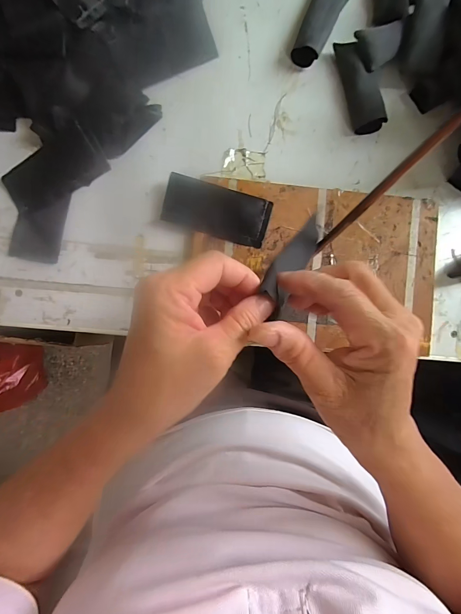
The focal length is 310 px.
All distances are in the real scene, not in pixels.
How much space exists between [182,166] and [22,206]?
18.4 centimetres

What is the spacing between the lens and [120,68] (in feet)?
1.08

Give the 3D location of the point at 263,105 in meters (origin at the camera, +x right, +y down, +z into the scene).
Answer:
(0.038, -0.237, 0.359)

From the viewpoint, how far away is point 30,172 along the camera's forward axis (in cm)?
33.6

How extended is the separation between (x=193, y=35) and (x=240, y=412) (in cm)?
42.8

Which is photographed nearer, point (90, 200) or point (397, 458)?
point (397, 458)

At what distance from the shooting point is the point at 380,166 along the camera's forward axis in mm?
358

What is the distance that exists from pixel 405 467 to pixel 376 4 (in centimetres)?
49.4

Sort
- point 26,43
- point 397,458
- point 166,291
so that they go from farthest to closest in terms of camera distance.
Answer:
point 26,43
point 397,458
point 166,291

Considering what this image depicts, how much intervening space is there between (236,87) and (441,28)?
8.83 inches

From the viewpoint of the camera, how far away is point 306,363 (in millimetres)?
161

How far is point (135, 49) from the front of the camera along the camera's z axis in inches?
13.05

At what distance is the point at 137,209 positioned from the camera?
0.34 meters

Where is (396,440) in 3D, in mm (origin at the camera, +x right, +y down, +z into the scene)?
(89, 72, 165)

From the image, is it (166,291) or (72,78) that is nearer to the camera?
(166,291)

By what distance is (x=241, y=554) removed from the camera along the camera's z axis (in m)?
0.19

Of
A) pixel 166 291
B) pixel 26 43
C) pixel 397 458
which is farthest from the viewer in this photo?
pixel 26 43

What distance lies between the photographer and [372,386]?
152 mm

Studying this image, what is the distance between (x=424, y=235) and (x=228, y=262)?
0.29 metres

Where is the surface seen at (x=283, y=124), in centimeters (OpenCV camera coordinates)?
(6.2, -21.5, 35.9)

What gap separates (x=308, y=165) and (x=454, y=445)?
2.362ft

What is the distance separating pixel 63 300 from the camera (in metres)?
0.34
